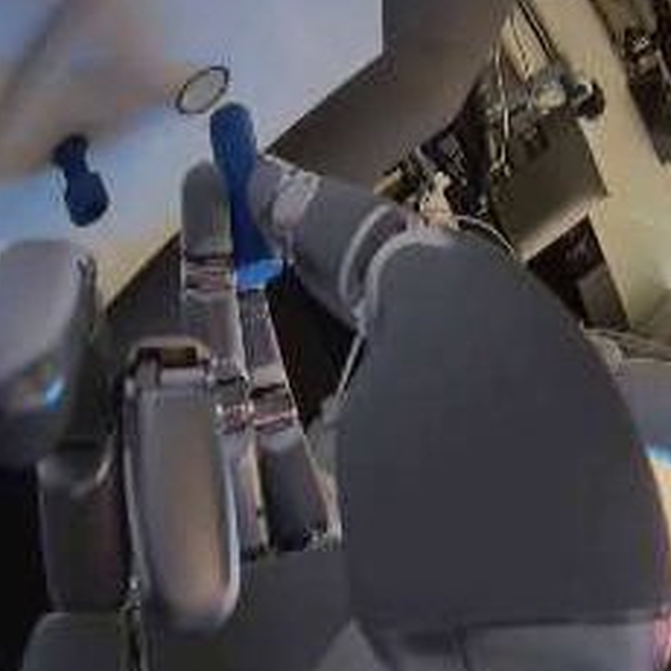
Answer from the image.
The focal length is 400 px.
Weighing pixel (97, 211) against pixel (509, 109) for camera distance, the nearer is pixel (97, 211).
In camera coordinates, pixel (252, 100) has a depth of 164 mm.
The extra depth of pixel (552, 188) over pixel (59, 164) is 1164 mm.
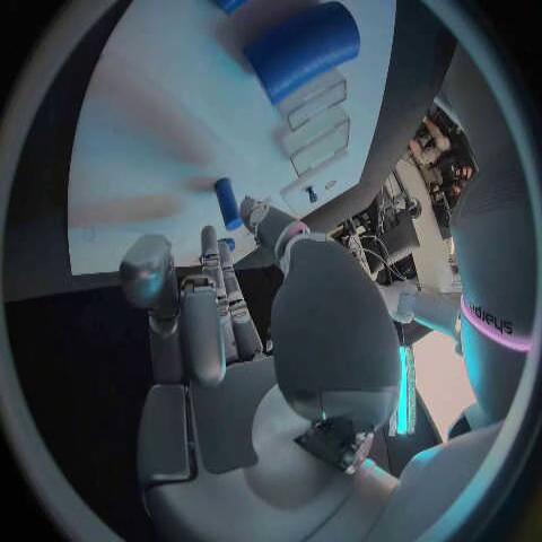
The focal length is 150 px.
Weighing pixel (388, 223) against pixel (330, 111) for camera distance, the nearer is pixel (330, 111).
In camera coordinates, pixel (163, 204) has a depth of 123 mm.
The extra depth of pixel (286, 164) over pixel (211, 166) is 43 mm.
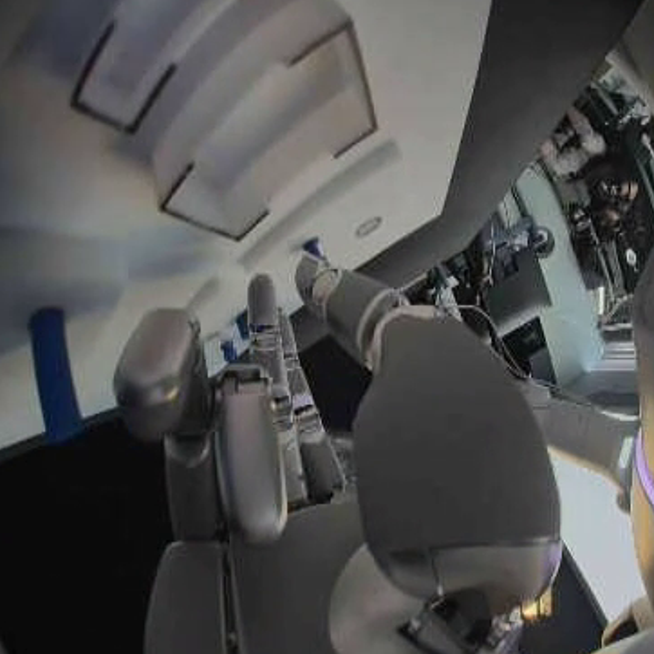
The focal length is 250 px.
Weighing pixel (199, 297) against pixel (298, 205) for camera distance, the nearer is pixel (298, 205).
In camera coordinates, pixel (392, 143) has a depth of 117 mm.
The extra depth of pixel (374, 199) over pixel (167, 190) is 99 mm.
